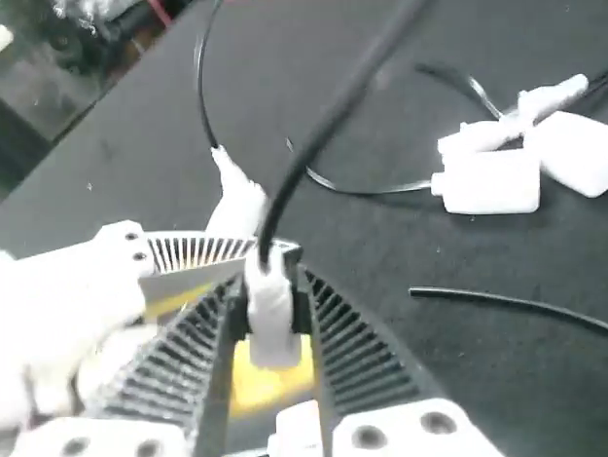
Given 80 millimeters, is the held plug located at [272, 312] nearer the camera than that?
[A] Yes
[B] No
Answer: [B]
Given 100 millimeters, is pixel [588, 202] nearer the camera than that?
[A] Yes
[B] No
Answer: [B]
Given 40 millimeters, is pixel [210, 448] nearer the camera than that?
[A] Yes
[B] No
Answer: [B]
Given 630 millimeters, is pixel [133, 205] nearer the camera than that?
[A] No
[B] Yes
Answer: [B]
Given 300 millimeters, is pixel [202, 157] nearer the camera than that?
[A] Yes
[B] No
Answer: [B]
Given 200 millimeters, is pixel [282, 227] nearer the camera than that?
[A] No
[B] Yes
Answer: [A]
